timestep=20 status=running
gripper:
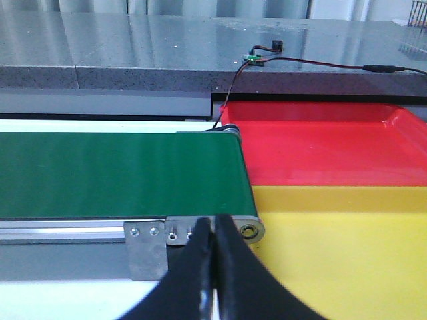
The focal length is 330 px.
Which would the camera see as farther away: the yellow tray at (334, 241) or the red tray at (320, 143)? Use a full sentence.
From the camera's viewpoint, the farther of the yellow tray at (334, 241) and the red tray at (320, 143) is the red tray.
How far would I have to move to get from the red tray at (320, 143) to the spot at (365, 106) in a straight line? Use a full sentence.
The 3D distance between the red tray at (320, 143) and the spot at (365, 106) comes to 12.6 cm.
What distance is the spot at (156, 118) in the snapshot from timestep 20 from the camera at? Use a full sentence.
The distance between the camera and the spot at (156, 118) in the snapshot from timestep 20 comes out to 59.5 cm.
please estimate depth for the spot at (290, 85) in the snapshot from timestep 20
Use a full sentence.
The camera is separated from the spot at (290, 85) in the snapshot from timestep 20 by 54.6 cm.
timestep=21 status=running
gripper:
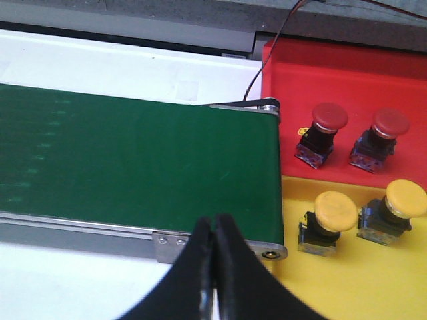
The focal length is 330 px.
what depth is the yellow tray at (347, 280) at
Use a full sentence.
The distance between the camera and the yellow tray at (347, 280) comes out to 32.7 cm.
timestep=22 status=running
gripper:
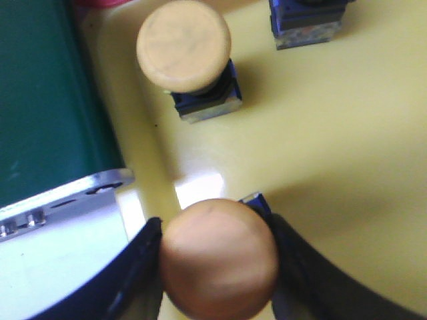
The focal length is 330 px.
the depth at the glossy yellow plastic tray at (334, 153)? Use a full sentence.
The distance from the camera to the glossy yellow plastic tray at (334, 153) is 19.1 cm.
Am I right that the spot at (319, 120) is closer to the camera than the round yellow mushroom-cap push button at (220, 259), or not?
No.
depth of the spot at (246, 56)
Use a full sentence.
In camera coordinates, the spot at (246, 56) has a depth of 20.6 cm.
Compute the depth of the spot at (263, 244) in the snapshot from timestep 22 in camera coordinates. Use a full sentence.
From where the picture was taken, the spot at (263, 244) in the snapshot from timestep 22 is about 9.1 cm away.
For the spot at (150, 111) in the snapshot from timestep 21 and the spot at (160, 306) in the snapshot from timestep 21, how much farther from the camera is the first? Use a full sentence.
Along the viewing axis, the spot at (150, 111) in the snapshot from timestep 21 lies beyond the spot at (160, 306) in the snapshot from timestep 21 by 28.8 cm.
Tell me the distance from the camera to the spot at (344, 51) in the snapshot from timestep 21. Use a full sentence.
The range from the camera to the spot at (344, 51) in the snapshot from timestep 21 is 50.1 cm.
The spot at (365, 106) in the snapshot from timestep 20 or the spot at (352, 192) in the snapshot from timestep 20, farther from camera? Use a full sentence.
Measured from the camera, the farther of the spot at (365, 106) in the snapshot from timestep 20 and the spot at (352, 192) in the snapshot from timestep 20 is the spot at (365, 106) in the snapshot from timestep 20.
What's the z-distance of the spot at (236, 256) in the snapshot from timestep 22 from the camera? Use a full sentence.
Measured from the camera, the spot at (236, 256) in the snapshot from timestep 22 is 9.0 cm away.
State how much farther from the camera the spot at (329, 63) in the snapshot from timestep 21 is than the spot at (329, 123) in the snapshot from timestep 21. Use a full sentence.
Measured from the camera, the spot at (329, 63) in the snapshot from timestep 21 sits behind the spot at (329, 123) in the snapshot from timestep 21 by 17.0 cm.
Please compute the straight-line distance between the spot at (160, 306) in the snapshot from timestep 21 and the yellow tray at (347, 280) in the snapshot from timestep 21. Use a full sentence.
The Euclidean distance from the spot at (160, 306) in the snapshot from timestep 21 to the yellow tray at (347, 280) in the snapshot from timestep 21 measures 31.5 cm.
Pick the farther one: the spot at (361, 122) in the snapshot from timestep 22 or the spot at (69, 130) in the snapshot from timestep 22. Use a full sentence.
As for the spot at (361, 122) in the snapshot from timestep 22 and the spot at (69, 130) in the snapshot from timestep 22, the farther away is the spot at (361, 122) in the snapshot from timestep 22.
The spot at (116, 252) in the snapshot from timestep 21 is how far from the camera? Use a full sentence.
Looking through the camera, the spot at (116, 252) in the snapshot from timestep 21 is about 33.1 cm away.
